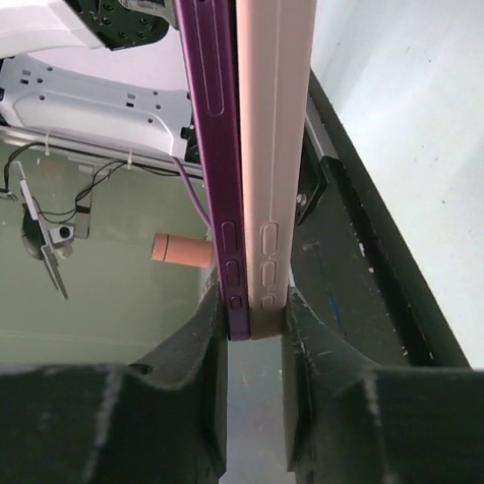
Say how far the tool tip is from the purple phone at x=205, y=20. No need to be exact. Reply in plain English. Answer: The gap between the jaw tips and the purple phone at x=205, y=20 is about 10 cm.
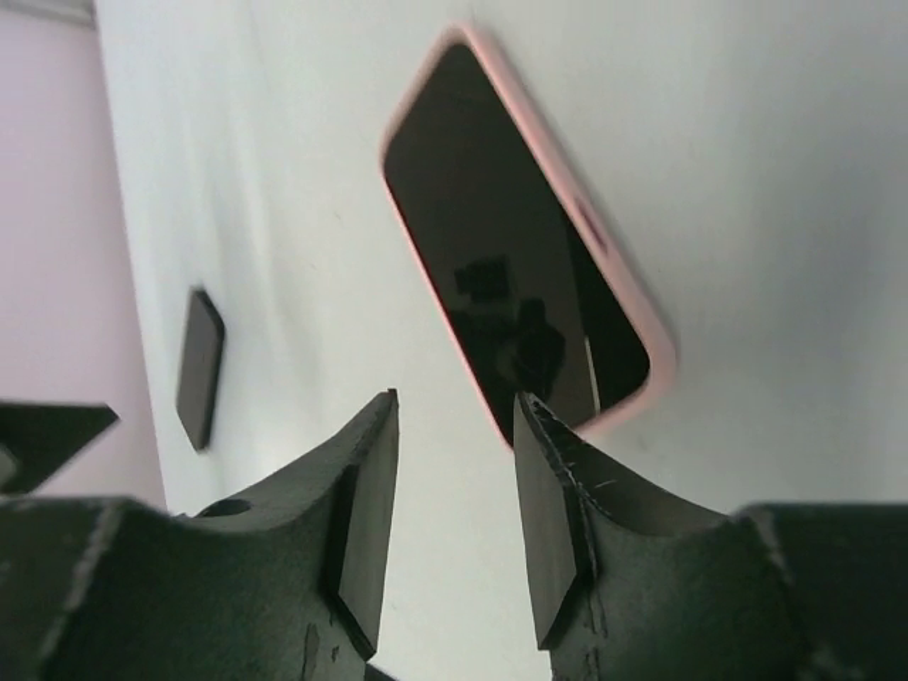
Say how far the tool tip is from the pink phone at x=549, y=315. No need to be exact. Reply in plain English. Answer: The gap between the jaw tips and the pink phone at x=549, y=315 is about 5 cm.
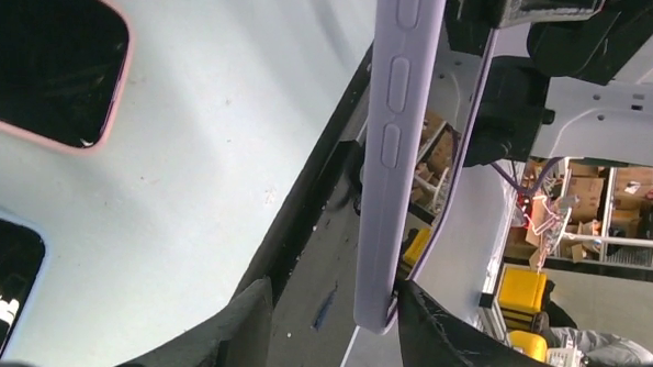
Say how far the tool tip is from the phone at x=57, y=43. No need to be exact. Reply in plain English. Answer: The gap between the jaw tips and the phone at x=57, y=43 is about 16 cm.
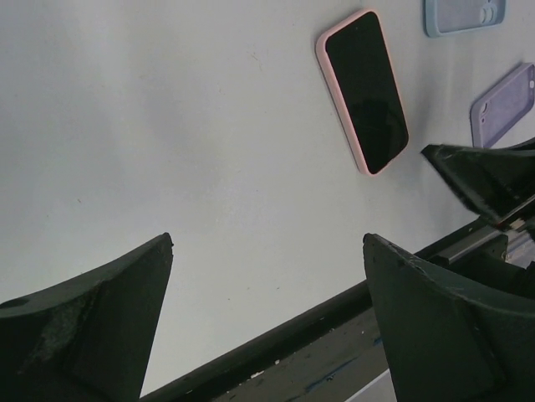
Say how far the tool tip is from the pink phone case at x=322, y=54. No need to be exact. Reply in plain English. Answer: The gap between the jaw tips and the pink phone case at x=322, y=54 is about 20 cm.
